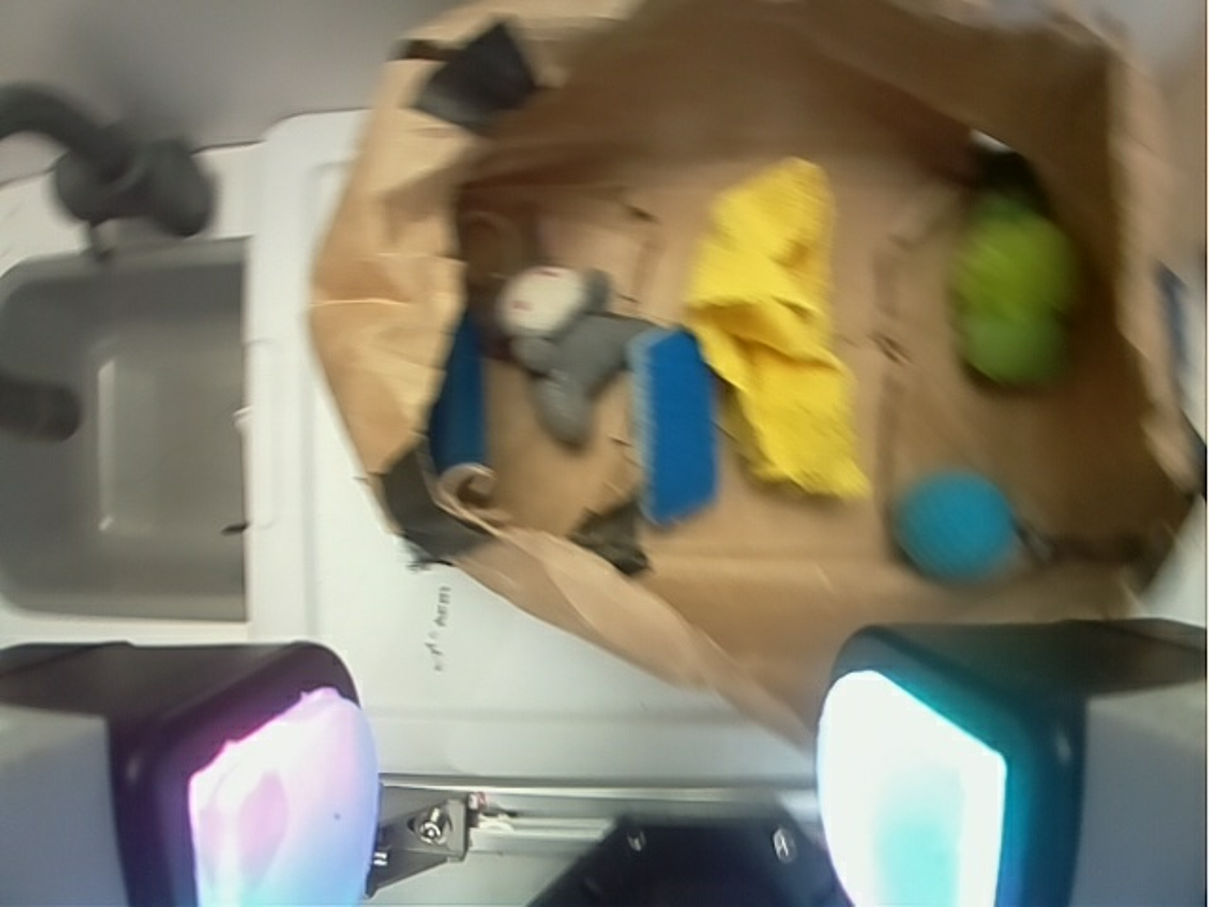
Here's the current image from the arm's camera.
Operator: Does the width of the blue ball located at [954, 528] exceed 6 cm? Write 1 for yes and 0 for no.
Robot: 0
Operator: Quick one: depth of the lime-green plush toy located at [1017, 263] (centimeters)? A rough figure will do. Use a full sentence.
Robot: By my estimate, the lime-green plush toy located at [1017, 263] is 22 cm from the camera.
